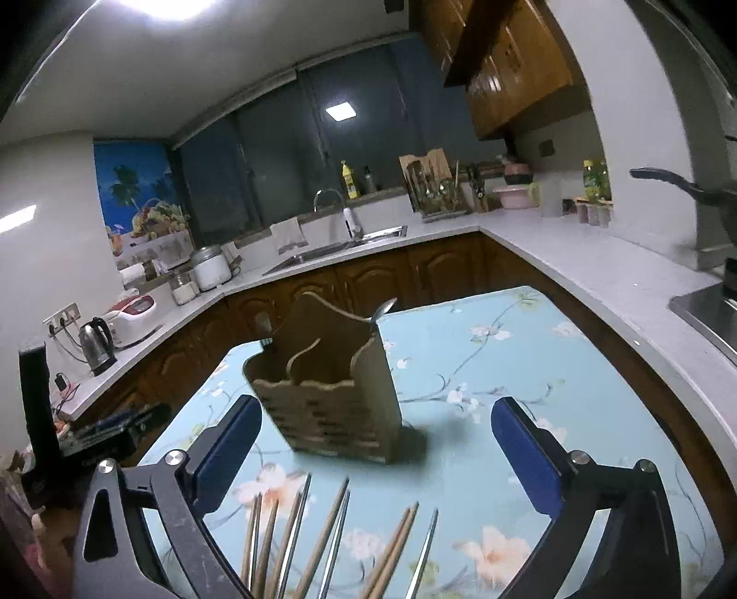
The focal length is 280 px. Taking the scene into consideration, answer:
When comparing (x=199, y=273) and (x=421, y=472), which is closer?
(x=421, y=472)

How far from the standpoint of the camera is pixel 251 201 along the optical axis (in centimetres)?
195.8

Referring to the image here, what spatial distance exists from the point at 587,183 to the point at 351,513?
4.177ft

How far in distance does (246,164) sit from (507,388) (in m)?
2.321

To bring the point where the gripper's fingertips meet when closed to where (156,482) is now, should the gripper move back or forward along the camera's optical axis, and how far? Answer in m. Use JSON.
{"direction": "back", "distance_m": 0.080}

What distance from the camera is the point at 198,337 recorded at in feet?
4.096

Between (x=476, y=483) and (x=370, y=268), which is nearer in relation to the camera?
(x=476, y=483)

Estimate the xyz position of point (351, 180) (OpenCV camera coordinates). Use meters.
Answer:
(-0.143, -0.861, 1.654)

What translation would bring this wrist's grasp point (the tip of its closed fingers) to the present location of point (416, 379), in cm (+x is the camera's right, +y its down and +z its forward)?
(6.1, 5.7, 28.0)

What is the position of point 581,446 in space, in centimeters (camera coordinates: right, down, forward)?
(21.2, 13.3, 21.0)

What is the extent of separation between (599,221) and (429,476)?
3.103 ft

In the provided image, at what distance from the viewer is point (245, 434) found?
91 millimetres

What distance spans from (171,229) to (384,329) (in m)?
2.213

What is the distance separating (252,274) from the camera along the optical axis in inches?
68.80

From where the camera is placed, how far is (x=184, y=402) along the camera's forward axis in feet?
3.469

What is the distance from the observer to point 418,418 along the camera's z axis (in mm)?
337

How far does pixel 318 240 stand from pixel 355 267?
2.166 ft

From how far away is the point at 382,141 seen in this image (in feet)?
5.501

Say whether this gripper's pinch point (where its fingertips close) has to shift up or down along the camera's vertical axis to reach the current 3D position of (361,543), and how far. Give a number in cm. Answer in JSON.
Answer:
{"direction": "down", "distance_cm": 17.1}

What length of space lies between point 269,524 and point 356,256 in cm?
119.1

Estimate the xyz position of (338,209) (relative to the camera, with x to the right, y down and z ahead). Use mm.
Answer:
(-232, -696, 1761)

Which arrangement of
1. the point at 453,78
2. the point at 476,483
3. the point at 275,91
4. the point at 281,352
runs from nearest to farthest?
the point at 476,483 < the point at 281,352 < the point at 453,78 < the point at 275,91

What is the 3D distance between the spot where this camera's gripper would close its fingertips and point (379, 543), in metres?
0.180

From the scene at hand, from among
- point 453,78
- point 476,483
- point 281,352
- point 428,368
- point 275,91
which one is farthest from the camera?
point 275,91

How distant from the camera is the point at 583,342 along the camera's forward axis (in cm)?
34.8

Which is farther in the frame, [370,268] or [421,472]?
[370,268]

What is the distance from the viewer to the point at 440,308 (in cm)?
59.7
